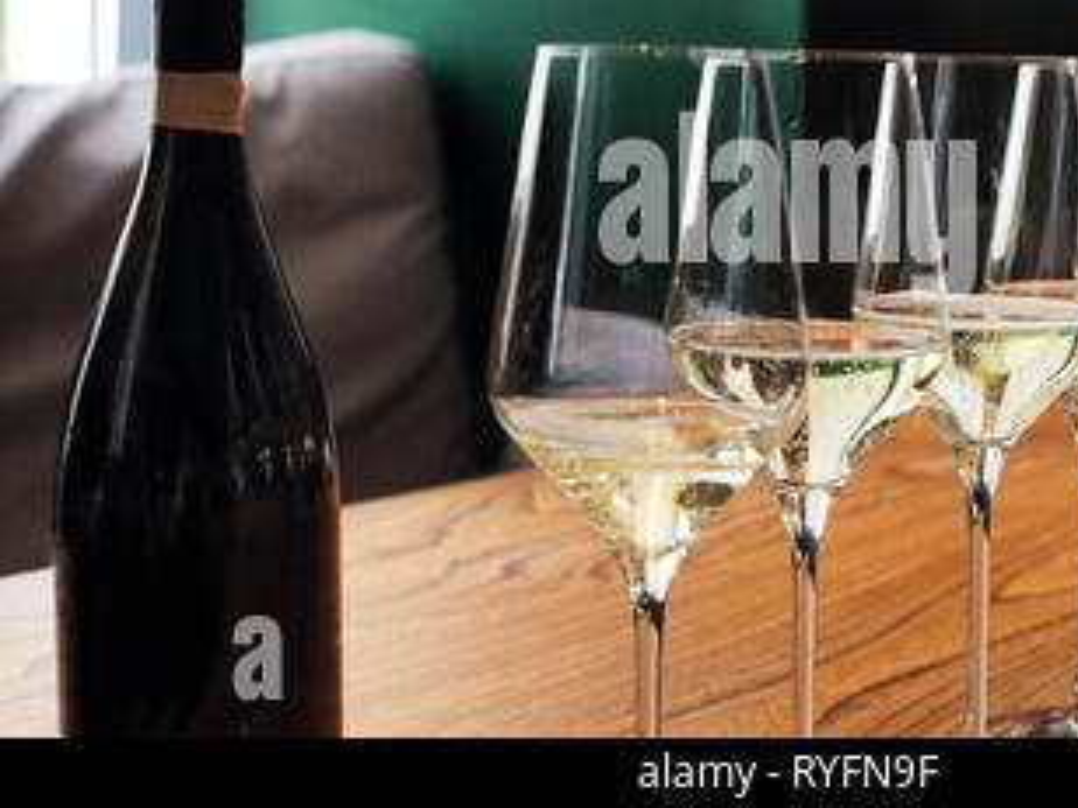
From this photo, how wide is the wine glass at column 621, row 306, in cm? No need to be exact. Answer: I'd say 9 cm.
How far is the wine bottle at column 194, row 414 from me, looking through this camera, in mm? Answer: The camera is 916 mm from the wine bottle at column 194, row 414.
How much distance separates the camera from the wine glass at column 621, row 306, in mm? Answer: Looks like 859 mm.
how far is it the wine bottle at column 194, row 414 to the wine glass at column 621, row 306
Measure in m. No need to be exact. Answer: roughly 0.15 m
